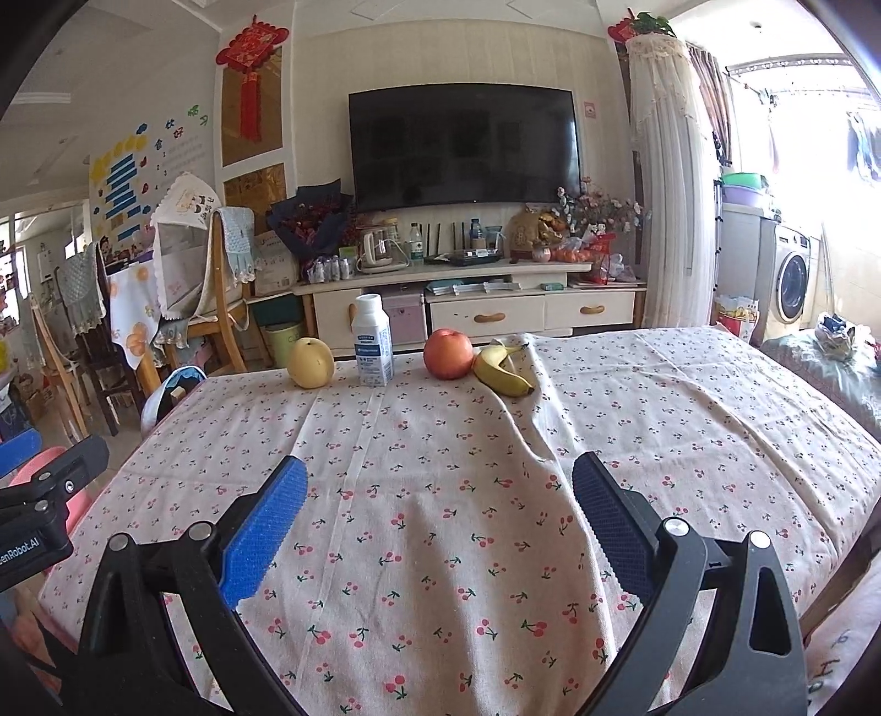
1. If the banana were moved to the other side of the apple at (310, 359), which way would it travel in the picture, right or left?
left
2. If the photo were cut along a vertical line running between the apple and the banana, which piece would hold the banana, the right or left one?
right
